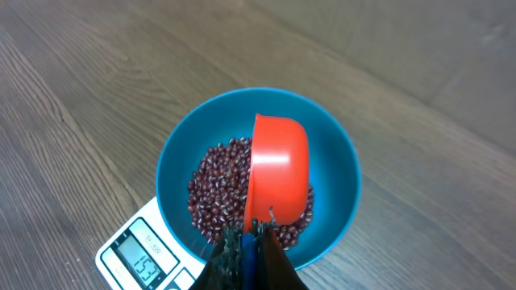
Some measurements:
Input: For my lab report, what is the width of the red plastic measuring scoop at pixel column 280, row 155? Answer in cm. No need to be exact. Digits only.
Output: 3
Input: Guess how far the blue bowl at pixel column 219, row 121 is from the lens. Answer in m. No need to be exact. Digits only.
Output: 0.27
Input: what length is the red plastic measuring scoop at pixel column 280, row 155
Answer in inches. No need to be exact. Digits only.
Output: 2
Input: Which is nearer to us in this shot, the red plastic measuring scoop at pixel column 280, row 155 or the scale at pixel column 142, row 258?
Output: red plastic measuring scoop
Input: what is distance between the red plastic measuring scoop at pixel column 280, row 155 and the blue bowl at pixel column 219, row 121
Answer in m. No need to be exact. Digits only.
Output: 0.16
